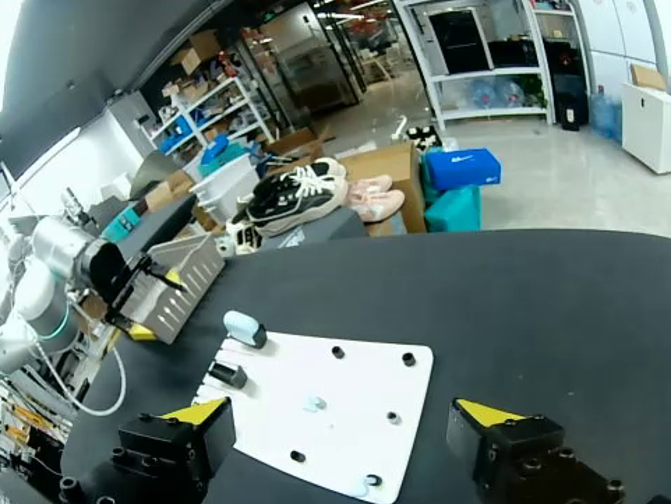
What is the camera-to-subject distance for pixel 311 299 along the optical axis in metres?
0.41

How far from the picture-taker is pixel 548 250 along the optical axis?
0.30 metres

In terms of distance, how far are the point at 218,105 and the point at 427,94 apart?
2.66m

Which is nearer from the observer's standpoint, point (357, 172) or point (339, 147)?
point (357, 172)

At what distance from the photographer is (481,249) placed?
348 mm

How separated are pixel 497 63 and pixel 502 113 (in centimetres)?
52.7

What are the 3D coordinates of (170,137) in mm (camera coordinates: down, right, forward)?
(-1924, -2605, 3949)

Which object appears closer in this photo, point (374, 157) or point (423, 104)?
point (374, 157)

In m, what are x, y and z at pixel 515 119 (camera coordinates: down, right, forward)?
(-1.425, 1.785, 2.375)

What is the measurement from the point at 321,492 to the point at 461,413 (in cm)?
20.9

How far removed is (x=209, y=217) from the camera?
74.58 inches

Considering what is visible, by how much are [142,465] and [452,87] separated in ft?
10.78

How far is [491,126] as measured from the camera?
7.878 ft

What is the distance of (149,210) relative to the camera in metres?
2.23

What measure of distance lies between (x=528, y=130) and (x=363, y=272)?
8.861 ft

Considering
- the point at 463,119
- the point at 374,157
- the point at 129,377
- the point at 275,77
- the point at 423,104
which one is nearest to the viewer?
the point at 129,377

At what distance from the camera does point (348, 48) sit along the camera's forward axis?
4582mm

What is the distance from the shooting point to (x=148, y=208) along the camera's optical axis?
236.3 cm

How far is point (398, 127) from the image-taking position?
3.09 meters

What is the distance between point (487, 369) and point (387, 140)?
2.99 metres

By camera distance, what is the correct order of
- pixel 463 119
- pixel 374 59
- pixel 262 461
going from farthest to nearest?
pixel 374 59 > pixel 463 119 > pixel 262 461

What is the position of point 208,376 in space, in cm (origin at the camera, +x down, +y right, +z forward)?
(17.1, -18.3, 36.3)

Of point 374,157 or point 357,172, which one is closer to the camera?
point 357,172
